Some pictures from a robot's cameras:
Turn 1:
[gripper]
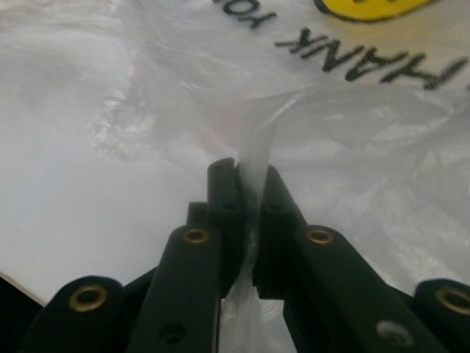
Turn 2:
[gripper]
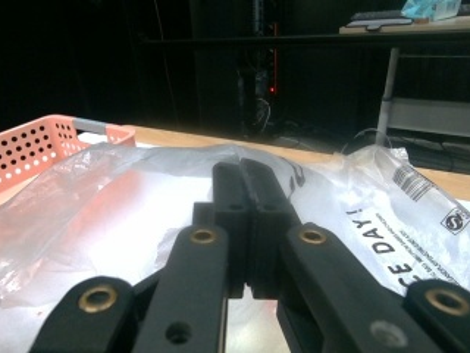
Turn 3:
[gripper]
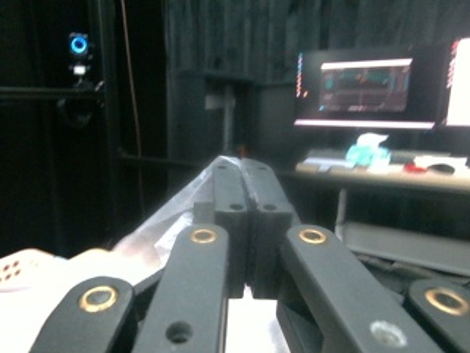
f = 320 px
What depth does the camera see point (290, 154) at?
2017 mm
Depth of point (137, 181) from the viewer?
1487 mm
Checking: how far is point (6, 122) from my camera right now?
1068 mm
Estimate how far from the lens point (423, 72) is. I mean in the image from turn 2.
1496 mm
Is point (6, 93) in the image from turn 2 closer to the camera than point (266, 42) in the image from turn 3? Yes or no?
yes
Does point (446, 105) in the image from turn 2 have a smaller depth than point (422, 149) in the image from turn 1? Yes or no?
no
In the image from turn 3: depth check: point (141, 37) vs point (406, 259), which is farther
point (406, 259)
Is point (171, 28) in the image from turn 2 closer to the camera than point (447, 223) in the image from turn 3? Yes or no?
yes
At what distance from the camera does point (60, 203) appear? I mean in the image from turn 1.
149 mm
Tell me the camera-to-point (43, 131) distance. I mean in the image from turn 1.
175 mm
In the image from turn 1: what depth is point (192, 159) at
162 mm
